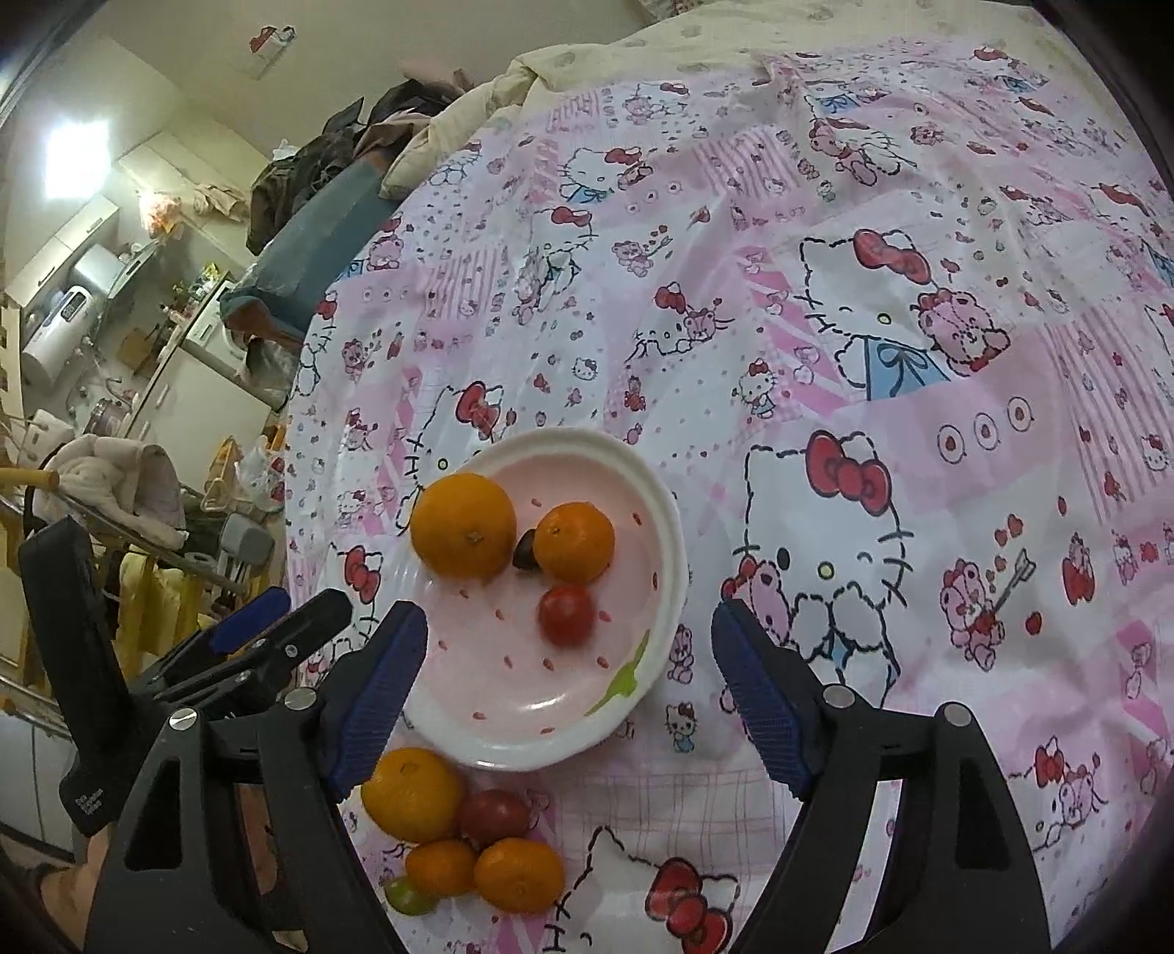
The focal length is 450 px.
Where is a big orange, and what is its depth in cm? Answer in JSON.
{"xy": [463, 525], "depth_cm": 24.5}
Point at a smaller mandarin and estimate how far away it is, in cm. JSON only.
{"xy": [574, 544], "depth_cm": 22.4}
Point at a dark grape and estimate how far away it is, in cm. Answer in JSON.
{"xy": [523, 552], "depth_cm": 25.5}
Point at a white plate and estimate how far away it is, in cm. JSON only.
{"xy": [661, 514], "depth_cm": 21.6}
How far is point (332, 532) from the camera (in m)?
0.337
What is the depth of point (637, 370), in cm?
27.6
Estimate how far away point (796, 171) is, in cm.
26.4
